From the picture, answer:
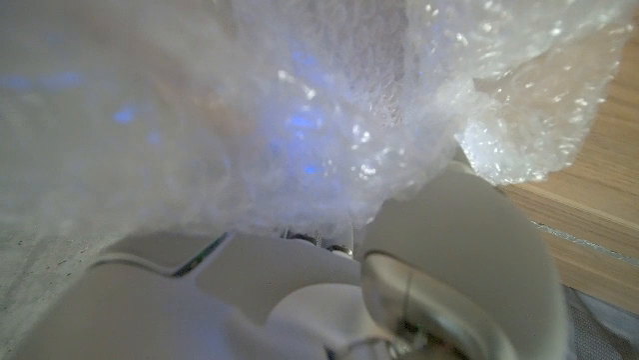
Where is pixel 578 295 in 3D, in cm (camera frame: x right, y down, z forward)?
(58.1, 22.7, 50.6)

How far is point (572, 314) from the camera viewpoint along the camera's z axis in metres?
0.48

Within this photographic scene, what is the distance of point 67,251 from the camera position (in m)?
0.40

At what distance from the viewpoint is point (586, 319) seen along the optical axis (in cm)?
48.3

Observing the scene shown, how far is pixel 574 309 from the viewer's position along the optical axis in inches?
19.18

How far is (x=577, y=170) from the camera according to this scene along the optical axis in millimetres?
168

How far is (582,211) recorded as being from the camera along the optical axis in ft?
0.70

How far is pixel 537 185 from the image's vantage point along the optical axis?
206 mm

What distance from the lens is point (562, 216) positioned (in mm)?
238

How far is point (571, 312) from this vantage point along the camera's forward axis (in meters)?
0.48
